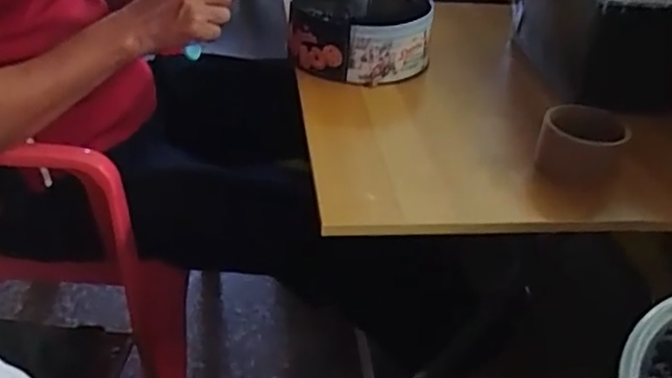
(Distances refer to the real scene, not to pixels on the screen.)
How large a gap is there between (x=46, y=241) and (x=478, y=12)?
0.774 metres

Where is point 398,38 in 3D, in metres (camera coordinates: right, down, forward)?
(0.078, -0.188, 0.829)

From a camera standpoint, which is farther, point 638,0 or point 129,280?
point 129,280

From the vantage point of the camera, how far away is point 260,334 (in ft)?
4.097

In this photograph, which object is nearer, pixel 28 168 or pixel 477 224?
pixel 477 224

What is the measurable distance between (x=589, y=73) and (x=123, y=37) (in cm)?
55.8

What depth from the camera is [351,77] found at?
2.777ft

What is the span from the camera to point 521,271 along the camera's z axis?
874 millimetres

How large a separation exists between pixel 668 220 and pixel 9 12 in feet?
2.399

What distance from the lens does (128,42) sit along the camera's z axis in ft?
2.445

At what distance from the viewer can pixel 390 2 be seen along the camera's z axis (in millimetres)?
1011

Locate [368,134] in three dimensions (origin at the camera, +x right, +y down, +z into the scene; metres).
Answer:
(0.037, -0.062, 0.760)

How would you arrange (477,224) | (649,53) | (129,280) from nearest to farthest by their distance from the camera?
1. (477,224)
2. (649,53)
3. (129,280)

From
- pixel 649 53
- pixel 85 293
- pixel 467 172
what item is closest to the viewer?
pixel 467 172

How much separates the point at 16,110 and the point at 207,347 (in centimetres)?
66.8

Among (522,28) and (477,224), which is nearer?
(477,224)

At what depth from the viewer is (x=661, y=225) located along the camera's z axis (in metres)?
0.632

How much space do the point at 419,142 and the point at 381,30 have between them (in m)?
0.161

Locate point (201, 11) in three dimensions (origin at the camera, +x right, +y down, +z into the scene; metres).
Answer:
(-0.162, -0.214, 0.797)

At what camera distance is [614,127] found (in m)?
0.669

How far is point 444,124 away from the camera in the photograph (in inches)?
31.22

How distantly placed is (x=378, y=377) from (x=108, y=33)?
0.607 meters

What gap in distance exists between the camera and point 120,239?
0.830 metres
